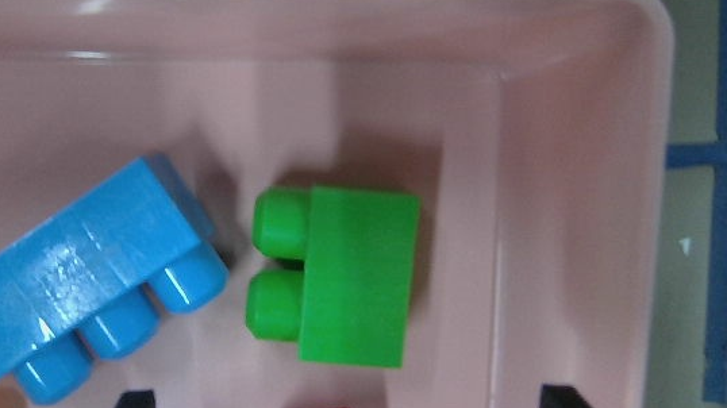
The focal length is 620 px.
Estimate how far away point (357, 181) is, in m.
0.25
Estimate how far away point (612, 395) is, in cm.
16.5
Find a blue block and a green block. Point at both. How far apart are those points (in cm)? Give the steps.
Blue block: at (70, 280), depth ≈ 21.9 cm
Green block: at (343, 307), depth ≈ 22.3 cm
Difference in the image plane ≈ 9.6 cm
Depth difference = 22.3 − 21.9 = 0.4 cm
Distance = √(difference in the image plane² + depth difference²) = √(9.6² + 0.4²) = 9.6 cm
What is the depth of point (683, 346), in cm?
25.5
